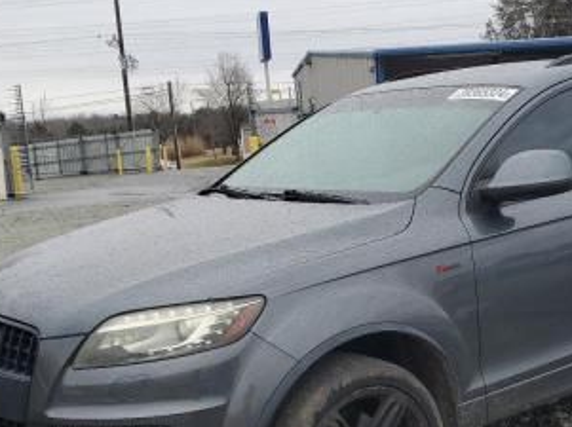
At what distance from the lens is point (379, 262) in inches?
121

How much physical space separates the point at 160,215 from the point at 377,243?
1.16 m

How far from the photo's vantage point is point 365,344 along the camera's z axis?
3.12 meters

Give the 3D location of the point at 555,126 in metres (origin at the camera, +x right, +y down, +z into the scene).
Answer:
(1.12, -0.37, 3.74)

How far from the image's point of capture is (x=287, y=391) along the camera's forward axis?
9.22ft

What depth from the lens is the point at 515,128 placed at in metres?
3.60

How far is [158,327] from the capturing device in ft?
9.18

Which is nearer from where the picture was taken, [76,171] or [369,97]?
[369,97]

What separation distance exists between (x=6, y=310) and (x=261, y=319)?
86 cm

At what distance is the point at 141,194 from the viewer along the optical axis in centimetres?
2420

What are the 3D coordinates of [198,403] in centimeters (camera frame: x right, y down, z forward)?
(-26, 56, 272)

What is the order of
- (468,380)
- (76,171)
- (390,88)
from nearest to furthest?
(468,380), (390,88), (76,171)

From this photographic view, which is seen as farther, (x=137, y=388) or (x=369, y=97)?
(x=369, y=97)

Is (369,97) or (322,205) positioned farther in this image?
(369,97)

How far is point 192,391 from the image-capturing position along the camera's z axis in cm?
273

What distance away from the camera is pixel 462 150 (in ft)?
11.4

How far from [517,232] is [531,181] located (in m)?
0.24

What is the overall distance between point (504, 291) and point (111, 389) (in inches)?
57.4

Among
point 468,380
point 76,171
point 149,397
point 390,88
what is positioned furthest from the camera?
point 76,171

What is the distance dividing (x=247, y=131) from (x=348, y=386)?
3695 centimetres

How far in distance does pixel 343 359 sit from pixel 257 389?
353 mm

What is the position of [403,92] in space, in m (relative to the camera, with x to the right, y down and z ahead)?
(0.55, -0.56, 4.28)

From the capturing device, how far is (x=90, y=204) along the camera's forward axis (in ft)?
70.9
